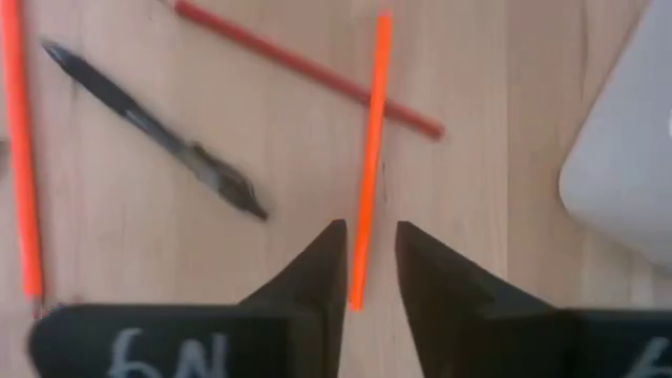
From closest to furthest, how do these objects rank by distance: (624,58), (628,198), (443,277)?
(443,277) → (628,198) → (624,58)

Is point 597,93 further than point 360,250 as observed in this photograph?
Yes

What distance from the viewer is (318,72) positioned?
19.0 cm

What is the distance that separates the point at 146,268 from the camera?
0.180 metres

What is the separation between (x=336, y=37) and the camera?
192mm

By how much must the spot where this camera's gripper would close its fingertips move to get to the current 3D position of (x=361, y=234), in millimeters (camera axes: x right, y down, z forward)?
(3, 6, 70)

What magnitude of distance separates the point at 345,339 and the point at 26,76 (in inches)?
8.61

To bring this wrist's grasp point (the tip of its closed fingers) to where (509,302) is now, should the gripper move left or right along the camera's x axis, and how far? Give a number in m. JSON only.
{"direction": "right", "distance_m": 0.021}

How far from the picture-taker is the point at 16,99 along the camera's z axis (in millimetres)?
174

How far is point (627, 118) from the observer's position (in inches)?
7.15

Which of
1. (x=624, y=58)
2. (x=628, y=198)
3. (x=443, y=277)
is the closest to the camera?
(x=443, y=277)

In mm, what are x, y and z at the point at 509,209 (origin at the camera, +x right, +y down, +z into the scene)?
(102, 13, 201)

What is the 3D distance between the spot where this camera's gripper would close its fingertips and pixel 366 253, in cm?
7.1

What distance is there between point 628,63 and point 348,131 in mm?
162

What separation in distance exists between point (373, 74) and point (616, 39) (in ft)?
0.507

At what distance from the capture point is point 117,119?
180mm

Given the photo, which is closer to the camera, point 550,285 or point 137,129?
point 137,129

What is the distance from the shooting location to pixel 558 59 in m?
0.205

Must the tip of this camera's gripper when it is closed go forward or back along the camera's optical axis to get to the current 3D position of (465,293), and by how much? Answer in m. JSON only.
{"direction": "back", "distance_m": 0.044}

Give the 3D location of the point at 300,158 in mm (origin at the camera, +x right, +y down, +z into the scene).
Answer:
(-19, -16, 189)

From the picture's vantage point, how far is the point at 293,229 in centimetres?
18.8

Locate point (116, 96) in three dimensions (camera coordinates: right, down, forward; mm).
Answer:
(-113, -47, 174)

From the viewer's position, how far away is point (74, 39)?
17.9 cm

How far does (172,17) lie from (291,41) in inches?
2.55

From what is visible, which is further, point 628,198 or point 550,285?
point 550,285

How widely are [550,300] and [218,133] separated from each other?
0.704 feet

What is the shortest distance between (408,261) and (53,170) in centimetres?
19.0
